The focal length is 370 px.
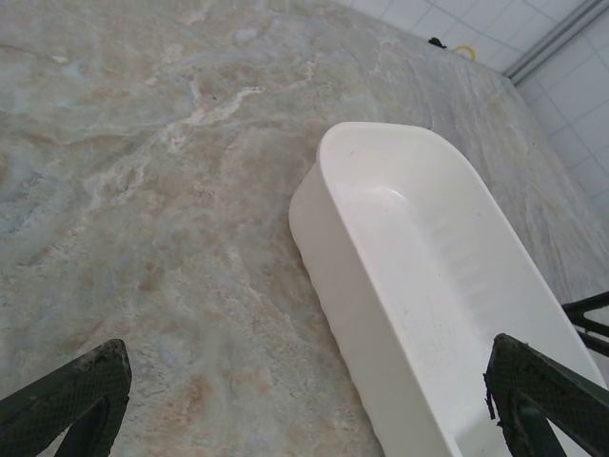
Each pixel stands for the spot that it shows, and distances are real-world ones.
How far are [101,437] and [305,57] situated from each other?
0.378 metres

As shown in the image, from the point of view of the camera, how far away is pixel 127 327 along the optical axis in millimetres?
180

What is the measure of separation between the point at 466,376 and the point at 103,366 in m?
0.265

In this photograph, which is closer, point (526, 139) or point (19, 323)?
point (19, 323)

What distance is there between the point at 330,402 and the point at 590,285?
427 millimetres

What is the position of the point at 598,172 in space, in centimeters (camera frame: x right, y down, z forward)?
(54.8, -10.7, 68.6)

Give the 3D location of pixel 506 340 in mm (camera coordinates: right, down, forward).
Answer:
(48, 26, 87)

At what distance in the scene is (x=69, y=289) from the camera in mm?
175

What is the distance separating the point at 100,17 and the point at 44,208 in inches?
6.48

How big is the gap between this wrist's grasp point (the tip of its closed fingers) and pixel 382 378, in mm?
113

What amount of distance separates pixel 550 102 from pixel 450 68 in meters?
0.314

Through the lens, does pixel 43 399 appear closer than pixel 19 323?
Yes

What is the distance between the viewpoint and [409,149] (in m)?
0.293

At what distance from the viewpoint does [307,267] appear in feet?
0.784

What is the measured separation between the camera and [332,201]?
7.85 inches

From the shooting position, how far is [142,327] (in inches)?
7.21

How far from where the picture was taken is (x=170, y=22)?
0.997 ft

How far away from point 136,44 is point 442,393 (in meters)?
0.332

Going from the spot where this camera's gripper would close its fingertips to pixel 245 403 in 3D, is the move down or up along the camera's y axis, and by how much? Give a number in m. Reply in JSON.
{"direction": "down", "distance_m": 0.056}

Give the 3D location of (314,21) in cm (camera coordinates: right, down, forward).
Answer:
(1.3, -24.3, 43.1)

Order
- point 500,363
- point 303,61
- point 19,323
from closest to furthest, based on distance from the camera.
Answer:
point 500,363 → point 19,323 → point 303,61

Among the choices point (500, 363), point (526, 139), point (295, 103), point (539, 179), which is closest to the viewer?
point (500, 363)

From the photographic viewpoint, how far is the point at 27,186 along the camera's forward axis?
7.38 inches

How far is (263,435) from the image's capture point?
0.614 feet

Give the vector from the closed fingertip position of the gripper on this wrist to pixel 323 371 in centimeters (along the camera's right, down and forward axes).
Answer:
(1.0, 5.1, 12.5)

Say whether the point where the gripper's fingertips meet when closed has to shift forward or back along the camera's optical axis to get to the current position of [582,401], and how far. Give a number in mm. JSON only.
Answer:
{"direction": "back", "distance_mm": 32}

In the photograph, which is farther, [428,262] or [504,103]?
[504,103]
